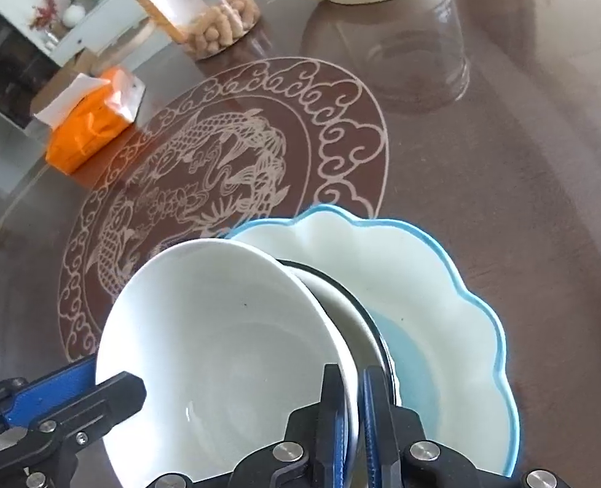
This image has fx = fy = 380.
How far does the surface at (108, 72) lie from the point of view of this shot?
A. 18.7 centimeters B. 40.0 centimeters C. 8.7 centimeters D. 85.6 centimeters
B
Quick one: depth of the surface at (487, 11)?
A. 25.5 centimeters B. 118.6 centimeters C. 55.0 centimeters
A
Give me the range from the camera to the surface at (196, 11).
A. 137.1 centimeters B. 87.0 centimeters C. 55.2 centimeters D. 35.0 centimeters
D
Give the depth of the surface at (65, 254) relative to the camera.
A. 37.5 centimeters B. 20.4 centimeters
A
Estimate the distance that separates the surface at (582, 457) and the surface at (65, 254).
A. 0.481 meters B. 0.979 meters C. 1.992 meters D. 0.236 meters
A
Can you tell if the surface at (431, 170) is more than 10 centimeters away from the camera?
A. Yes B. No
A
